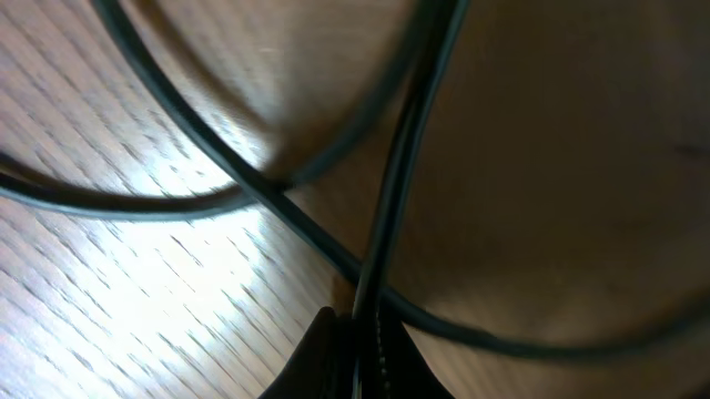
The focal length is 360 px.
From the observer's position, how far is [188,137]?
0.081 meters

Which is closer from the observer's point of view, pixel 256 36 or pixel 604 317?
pixel 256 36

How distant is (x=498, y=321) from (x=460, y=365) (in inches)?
0.73

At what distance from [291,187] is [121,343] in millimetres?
68

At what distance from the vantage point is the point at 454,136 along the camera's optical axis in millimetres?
84

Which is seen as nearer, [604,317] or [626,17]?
[626,17]

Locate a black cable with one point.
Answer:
(391, 188)

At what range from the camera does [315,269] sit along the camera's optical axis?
0.095 m

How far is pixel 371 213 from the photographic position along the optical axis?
9.0cm

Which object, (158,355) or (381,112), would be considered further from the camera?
(158,355)

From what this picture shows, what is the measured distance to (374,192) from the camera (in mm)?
88

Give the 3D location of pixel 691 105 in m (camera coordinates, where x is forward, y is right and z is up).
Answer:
(0.086, 0.080, 0.023)

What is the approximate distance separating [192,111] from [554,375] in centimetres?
13.0

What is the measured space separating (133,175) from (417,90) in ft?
0.223

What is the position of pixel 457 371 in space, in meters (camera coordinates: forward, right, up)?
(0.111, 0.031, -0.053)

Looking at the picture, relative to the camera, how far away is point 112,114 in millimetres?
78

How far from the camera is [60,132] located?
0.079 metres

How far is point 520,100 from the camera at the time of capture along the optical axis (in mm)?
82
